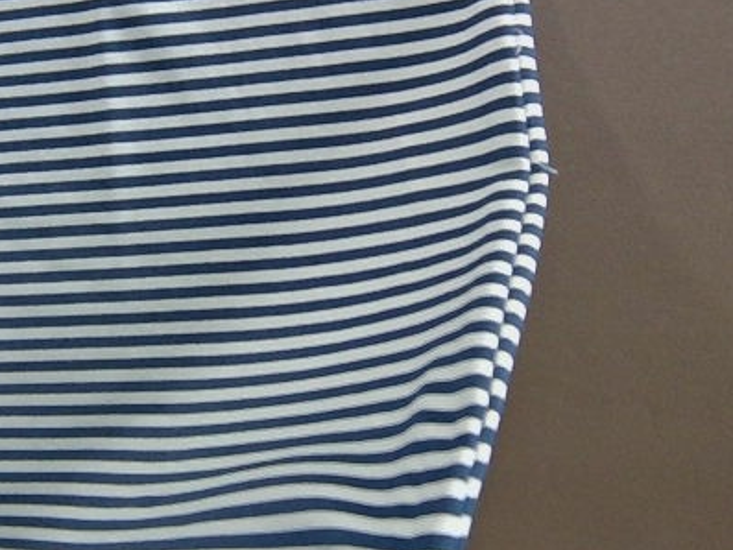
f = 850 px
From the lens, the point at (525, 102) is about 21 centimetres away.
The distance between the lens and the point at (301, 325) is 22 centimetres.
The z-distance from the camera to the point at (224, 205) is 22 centimetres.
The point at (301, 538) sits 19 centimetres from the camera.
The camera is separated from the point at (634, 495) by 23 centimetres.
